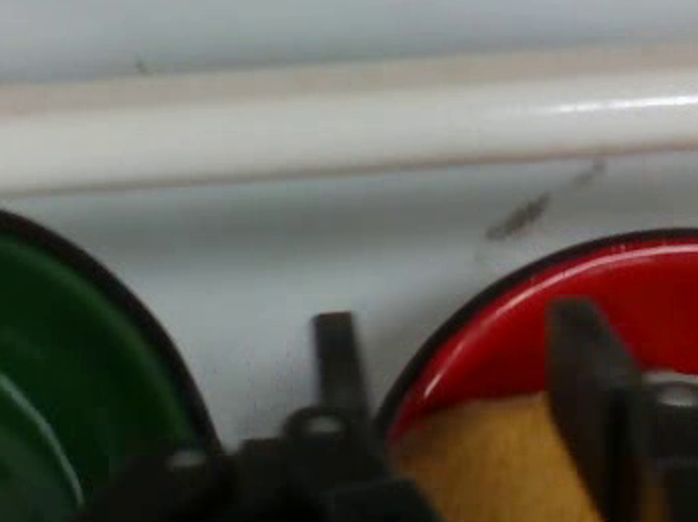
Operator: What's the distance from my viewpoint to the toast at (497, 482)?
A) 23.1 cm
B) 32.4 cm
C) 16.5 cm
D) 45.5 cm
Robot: A
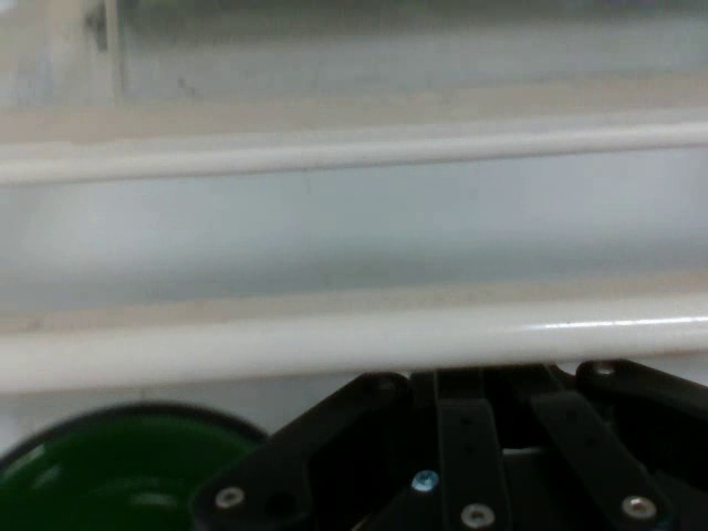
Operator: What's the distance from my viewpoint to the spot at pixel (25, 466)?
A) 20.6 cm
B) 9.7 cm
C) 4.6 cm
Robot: A
